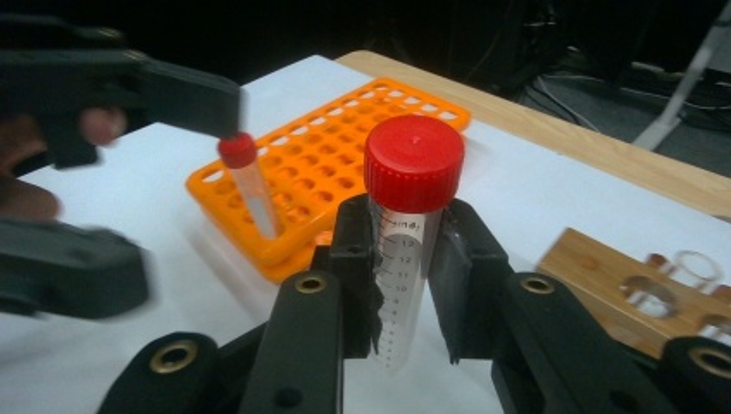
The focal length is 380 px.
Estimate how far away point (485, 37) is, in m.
1.416
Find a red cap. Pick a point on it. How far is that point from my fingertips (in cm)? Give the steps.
Where the fingertips would meet: pixel (394, 235), depth ≈ 11.2 cm
Red cap: pixel (414, 145), depth ≈ 6.5 cm
Ahead = object depth - fingertip depth = 6.5 - 11.2 = -4.7 cm
Right of the fingertips ≈ 0.0 cm
Down from the fingertips ≈ -1.9 cm
Straight-line distance = √(ahead² + right² + down²) = √((-4.7)² + 0.0² + (-1.9)²) = 5.1 cm
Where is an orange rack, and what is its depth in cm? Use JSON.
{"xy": [311, 150], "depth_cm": 32.6}
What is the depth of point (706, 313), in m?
0.159
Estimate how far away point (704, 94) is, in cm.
158.3
